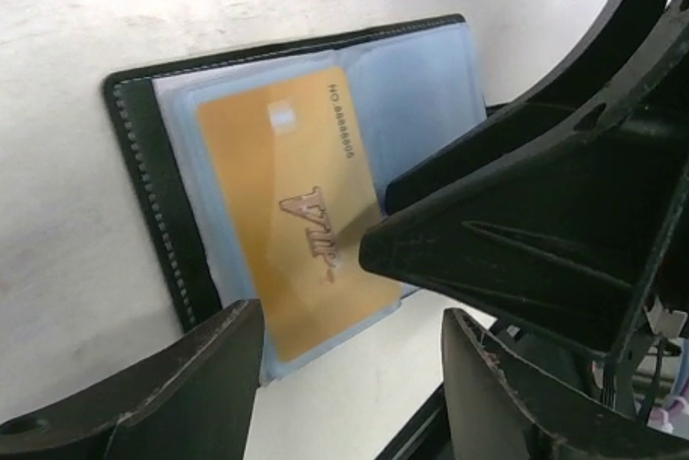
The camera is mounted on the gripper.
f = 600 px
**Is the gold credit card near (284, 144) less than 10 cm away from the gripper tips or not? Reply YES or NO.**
YES

